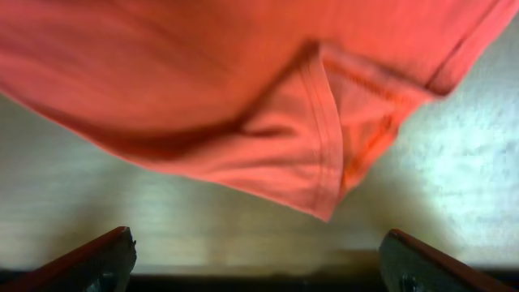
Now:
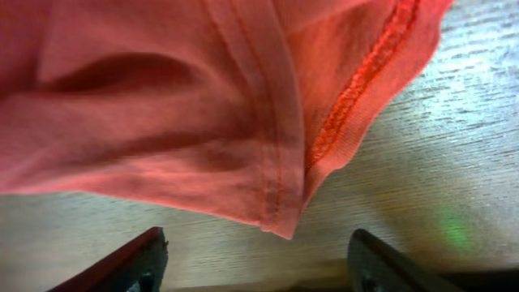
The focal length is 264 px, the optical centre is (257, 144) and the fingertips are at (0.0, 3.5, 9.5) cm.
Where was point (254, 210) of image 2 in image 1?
[309, 203]
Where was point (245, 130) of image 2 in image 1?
[315, 160]
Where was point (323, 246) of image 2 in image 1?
[340, 238]
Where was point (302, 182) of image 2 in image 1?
[337, 190]
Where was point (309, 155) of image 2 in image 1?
[342, 177]
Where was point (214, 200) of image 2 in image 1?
[288, 197]
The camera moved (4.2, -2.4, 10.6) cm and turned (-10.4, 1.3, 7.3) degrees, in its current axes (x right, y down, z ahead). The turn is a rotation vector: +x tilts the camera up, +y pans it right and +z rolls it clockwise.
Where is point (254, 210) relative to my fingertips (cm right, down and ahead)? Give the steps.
In image 1: (309, 203)
Lens distortion: small
With the camera's turn undone = (309, 203) rotated by (10.4, -1.3, -7.3) degrees = (306, 148)
Shift in y = 148 - 210 = -62 px
Pixels from centre = 148 - 144 = 4 px
Depth = (focal length * move down - pixels from centre * move ahead) / shift = (264 * (-2.4) - 4 * 10.6) / (-62) = (-633.6 - 42.4) / (-62) = -676 / (-62) = 10.9 cm
Right of the camera = (x - centre x) * depth / focal length = (254 - 257) * 10.9 / 264 = -0.1 cm
Down from the camera = (y - centre y) * depth / focal length = (210 - 144) * 10.9 / 264 = 2.7 cm
From the fingertips = (right, down, depth) - fingertips = (-0.1, 2.7, 10.9) - (0.0, 3.5, 9.5) = (-0.1, -0.8, 1.4) cm
Would closing now pinch that exact spot? no
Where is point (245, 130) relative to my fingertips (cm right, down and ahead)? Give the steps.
In image 1: (315, 160)
Lens distortion: small
With the camera's turn undone = (315, 160) rotated by (10.4, -1.3, -7.3) degrees = (308, 105)
Shift in x = 308 - 245 = 63 px
Pixels from centre = 308 - 257 = 51 px
Depth = (focal length * move right - pixels from centre * move ahead) / shift = (264 * 4.2 - 51 * 10.6) / 63 = (1108.8 - 540.6) / 63 = 568.2 / 63 = 9.0 cm
Right of the camera = (x - centre x) * depth / focal length = (245 - 257) * 9.0 / 264 = -0.4 cm
Down from the camera = (y - centre y) * depth / focal length = (130 - 144) * 9.0 / 264 = -0.5 cm
From the fingertips = (right, down, depth) - fingertips = (-0.4, -0.5, 9.0) - (0.0, 3.5, 9.5) = (-0.4, -4.0, -0.5) cm
Would closing now pinch that exact spot? no
